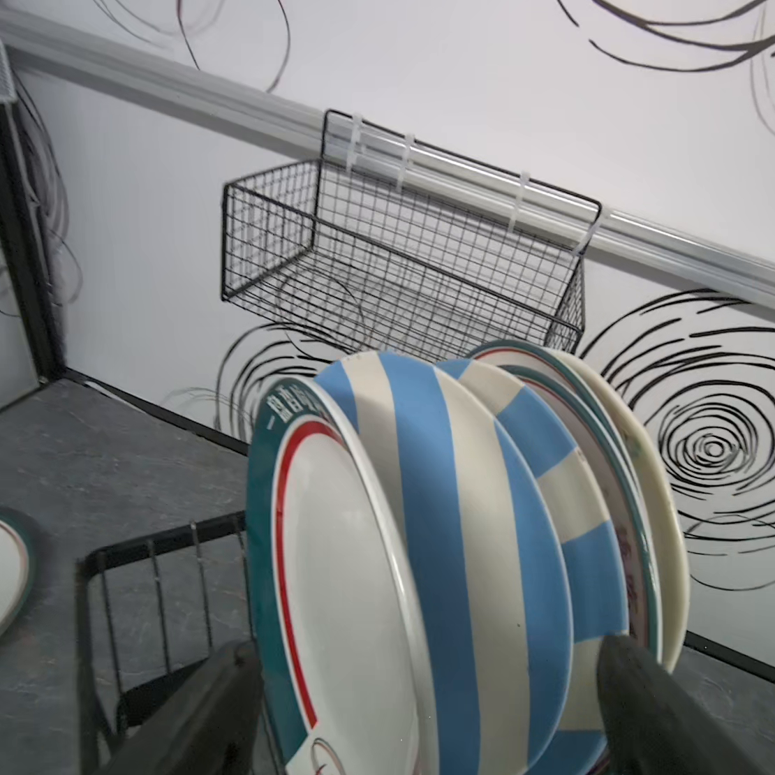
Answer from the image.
### Would a 5.4 centimeters advance of the TCP along its approach vector fall short of the racked blue-striped plate at (486, 559)?
Yes.

### Hey, is the striped plate at (327, 664) within 30 centimeters of your fingertips right now?
Yes.

### left/right distance from the fingertips to the racked blue-striped plate at (486, 559)
Answer in a sentence.
In the left-right direction, the racked blue-striped plate at (486, 559) is displaced from the claw by 2.0 centimeters right.

